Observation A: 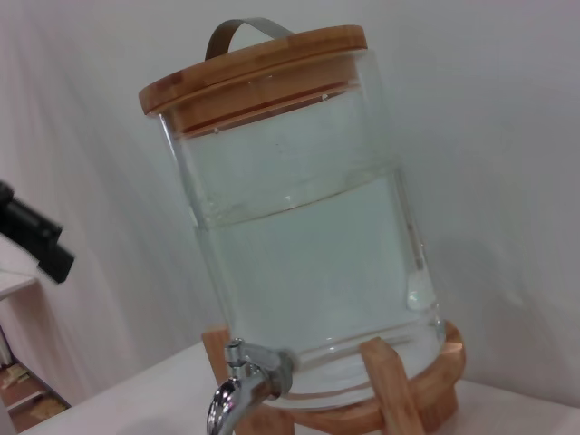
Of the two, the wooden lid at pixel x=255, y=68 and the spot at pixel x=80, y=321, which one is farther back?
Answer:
the spot at pixel x=80, y=321
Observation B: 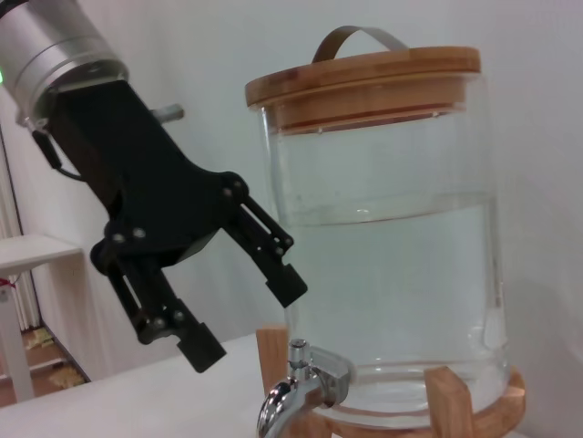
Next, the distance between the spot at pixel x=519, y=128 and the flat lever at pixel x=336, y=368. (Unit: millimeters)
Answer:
261 mm
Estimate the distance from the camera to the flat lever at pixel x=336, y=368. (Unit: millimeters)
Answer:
351 mm
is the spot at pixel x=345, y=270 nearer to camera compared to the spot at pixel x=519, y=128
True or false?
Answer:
true
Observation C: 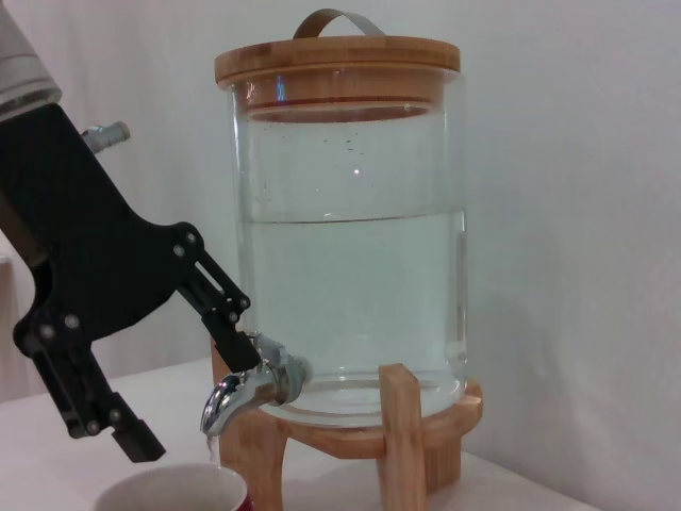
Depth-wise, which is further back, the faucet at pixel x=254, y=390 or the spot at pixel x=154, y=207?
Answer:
the spot at pixel x=154, y=207
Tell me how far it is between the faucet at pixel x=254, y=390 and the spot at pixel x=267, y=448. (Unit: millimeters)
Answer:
116 mm
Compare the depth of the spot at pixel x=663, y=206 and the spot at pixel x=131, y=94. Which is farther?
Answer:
the spot at pixel x=131, y=94
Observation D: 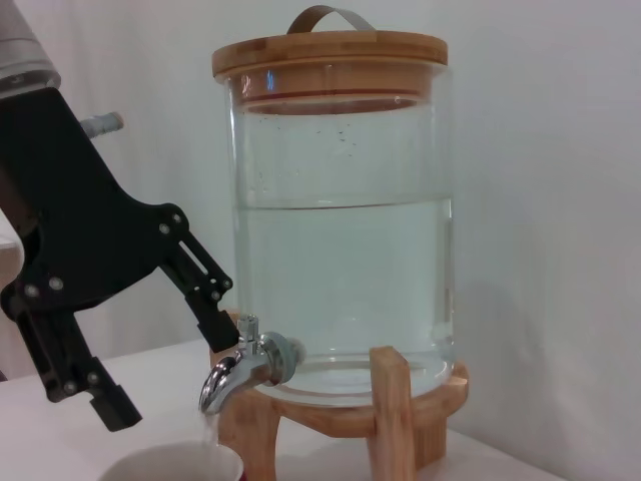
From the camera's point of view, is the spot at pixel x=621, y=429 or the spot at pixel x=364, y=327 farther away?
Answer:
the spot at pixel x=621, y=429
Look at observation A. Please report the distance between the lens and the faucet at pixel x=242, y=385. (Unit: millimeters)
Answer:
344 mm
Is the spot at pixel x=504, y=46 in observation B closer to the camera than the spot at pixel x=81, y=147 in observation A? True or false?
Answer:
true
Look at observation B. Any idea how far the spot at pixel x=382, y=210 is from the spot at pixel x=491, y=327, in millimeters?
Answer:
106 mm
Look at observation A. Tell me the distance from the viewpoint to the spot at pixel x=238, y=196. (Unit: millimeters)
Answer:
336 mm
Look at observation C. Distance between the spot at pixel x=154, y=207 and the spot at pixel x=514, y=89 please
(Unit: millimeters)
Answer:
715 mm
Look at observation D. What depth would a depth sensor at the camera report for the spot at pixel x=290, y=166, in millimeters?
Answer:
368 mm
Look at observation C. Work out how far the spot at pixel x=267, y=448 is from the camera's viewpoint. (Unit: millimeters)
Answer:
480 mm
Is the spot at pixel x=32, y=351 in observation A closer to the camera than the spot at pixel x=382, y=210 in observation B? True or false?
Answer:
false
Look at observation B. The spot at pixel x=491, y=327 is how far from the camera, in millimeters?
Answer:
352 mm
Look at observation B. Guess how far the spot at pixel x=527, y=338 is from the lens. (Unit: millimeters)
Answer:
503 mm
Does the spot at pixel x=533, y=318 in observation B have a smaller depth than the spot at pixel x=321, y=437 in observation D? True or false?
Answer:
true
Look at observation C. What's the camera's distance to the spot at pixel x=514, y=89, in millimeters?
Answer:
507 mm
